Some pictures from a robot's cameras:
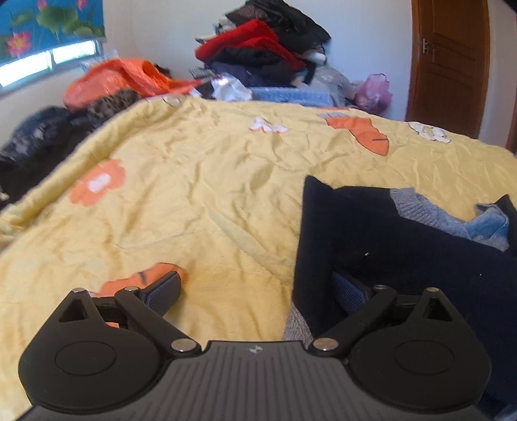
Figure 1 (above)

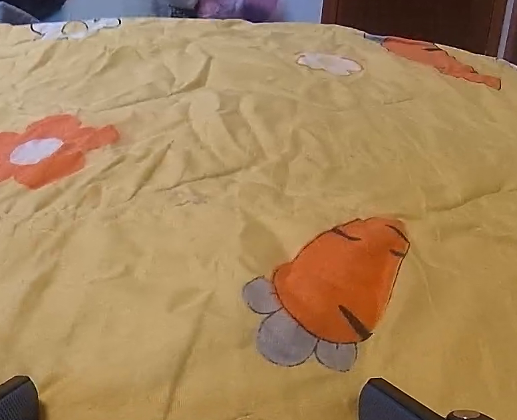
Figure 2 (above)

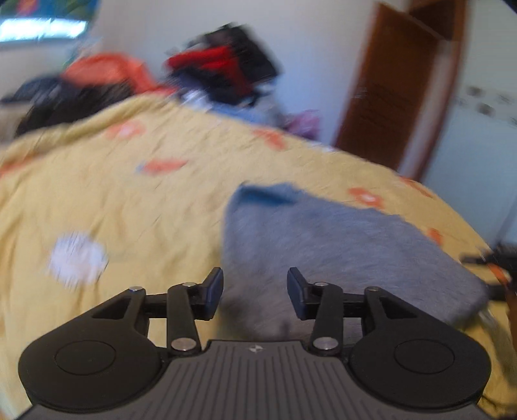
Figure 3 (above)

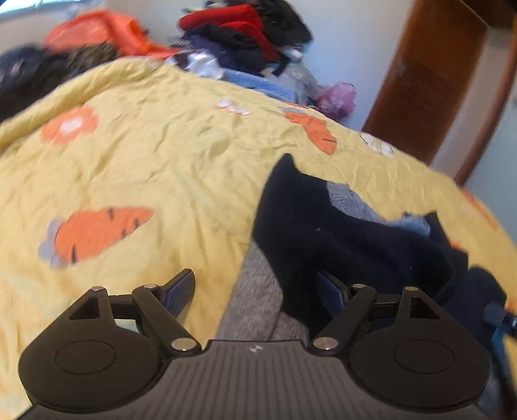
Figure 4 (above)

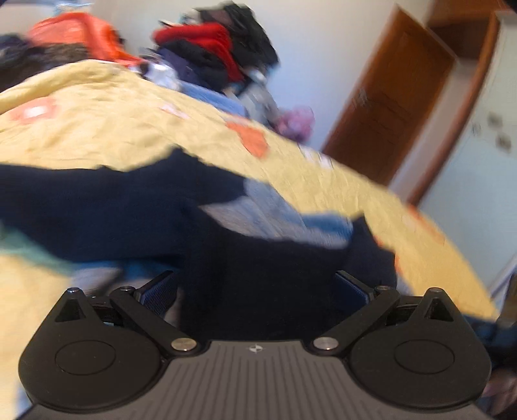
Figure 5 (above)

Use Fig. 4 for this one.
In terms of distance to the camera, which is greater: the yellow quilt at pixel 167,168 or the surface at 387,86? the surface at 387,86
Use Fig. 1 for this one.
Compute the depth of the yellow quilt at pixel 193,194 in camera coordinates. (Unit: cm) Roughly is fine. around 23 cm
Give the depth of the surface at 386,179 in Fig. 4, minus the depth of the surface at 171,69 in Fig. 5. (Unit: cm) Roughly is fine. -22 cm
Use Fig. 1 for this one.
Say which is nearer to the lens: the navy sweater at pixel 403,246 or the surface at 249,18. the navy sweater at pixel 403,246
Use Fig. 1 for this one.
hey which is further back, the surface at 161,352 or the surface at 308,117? the surface at 308,117
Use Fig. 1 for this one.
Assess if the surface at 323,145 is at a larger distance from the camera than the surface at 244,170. yes
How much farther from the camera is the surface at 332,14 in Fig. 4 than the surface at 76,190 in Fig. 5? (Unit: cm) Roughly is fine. 129 cm
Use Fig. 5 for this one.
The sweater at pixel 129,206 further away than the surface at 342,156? no
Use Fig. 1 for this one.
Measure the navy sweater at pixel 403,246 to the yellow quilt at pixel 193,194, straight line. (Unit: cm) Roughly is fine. around 19 cm
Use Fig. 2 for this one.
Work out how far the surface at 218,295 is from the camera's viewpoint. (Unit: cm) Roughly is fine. around 18 cm
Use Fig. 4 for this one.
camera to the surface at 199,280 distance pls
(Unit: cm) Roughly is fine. around 15 cm
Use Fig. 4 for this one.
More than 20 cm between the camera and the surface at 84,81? yes
